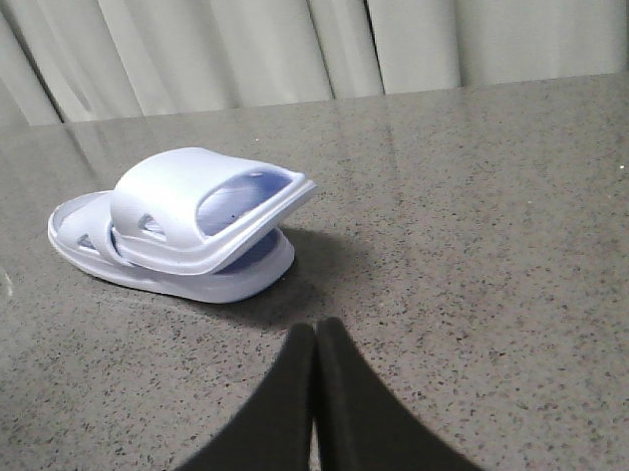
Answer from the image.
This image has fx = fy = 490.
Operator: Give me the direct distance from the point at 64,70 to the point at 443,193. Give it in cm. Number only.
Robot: 80.3
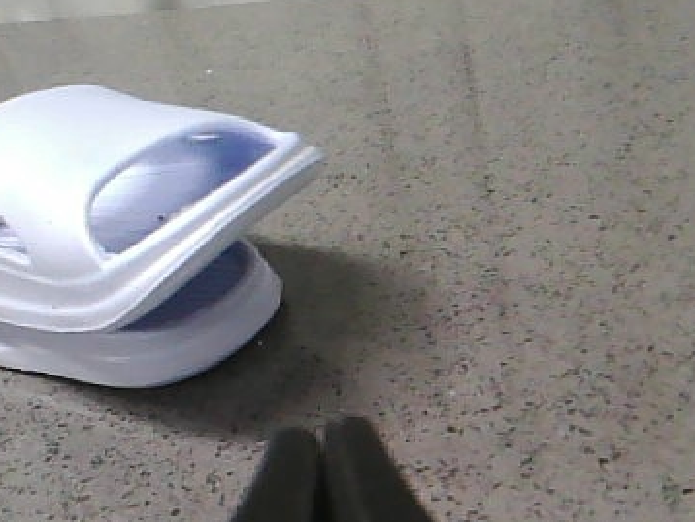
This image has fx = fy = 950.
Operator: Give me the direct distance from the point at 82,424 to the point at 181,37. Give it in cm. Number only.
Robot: 40.6
